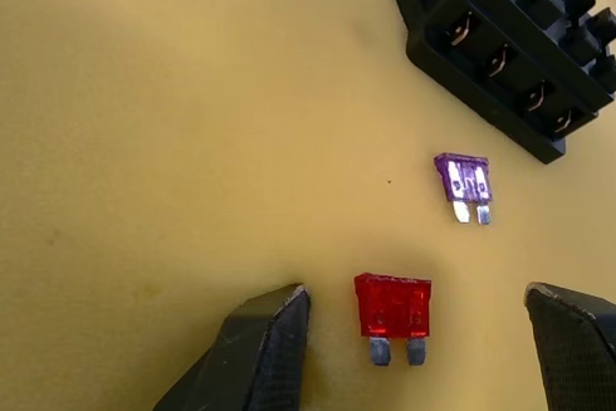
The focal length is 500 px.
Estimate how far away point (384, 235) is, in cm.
11.5
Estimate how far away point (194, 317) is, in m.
0.084
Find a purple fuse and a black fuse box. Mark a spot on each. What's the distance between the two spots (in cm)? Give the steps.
Purple fuse: at (465, 174), depth: about 13.7 cm
Black fuse box: at (511, 39), depth: about 13.9 cm
Gap in the image plane: about 4.1 cm
Depth gap = 13.9 - 13.7 = 0.2 cm
Straight-line distance = sqrt(gap in the image plane^2 + depth gap^2) = sqrt(4.1^2 + 0.2^2) = 4.1 cm
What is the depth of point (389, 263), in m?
0.113
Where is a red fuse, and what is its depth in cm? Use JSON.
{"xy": [392, 303], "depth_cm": 10.6}
